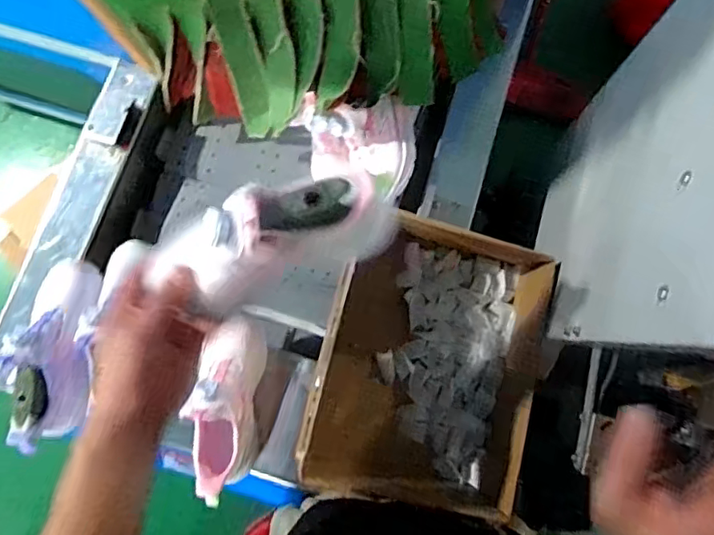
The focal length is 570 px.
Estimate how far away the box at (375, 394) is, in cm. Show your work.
Edge pixels: (452, 225), (399, 500)
Real size: about 36.5 cm
Apparent size = sqrt((452 - 399)^2 + (500 - 225)^2) = 280 px
Depth = focal length * real size / apparent size = 570 * 36.5 / 280 = 74.3 cm
